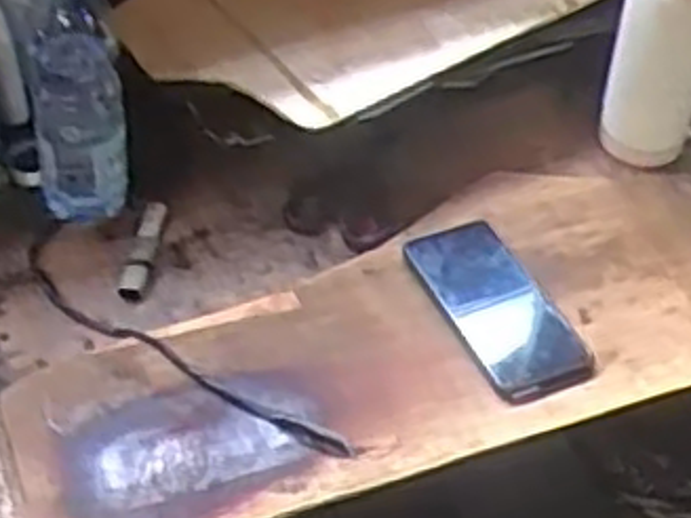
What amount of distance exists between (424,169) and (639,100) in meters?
0.18

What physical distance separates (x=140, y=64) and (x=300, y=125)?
0.14 metres

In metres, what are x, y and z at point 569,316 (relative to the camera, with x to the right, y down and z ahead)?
(0.163, 0.042, 0.909)

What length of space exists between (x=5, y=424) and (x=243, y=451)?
160 millimetres

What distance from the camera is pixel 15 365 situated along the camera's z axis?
877 millimetres

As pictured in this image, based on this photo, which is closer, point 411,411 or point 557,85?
point 411,411

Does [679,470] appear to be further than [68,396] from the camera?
Yes

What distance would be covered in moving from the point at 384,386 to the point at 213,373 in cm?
11.8

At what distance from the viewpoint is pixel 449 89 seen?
102.6cm

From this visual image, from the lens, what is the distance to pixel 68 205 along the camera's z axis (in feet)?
3.15

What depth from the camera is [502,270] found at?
925mm

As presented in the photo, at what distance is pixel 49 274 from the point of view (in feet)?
3.08

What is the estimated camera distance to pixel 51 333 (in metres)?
0.90

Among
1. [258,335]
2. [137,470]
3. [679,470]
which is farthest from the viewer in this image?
[679,470]

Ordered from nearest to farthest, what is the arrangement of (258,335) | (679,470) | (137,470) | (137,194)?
(137,470) → (258,335) → (137,194) → (679,470)

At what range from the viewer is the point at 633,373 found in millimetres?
879

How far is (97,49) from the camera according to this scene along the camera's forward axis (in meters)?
0.88

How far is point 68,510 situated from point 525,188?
1.443 ft

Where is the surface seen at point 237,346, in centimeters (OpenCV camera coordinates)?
(-7.6, 6.1, 88.7)

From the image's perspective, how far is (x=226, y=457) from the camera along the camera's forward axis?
0.82m

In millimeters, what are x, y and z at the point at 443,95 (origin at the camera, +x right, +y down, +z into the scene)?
(80, -134, 1018)

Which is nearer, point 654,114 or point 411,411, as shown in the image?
point 411,411

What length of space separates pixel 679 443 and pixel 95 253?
100.3 centimetres
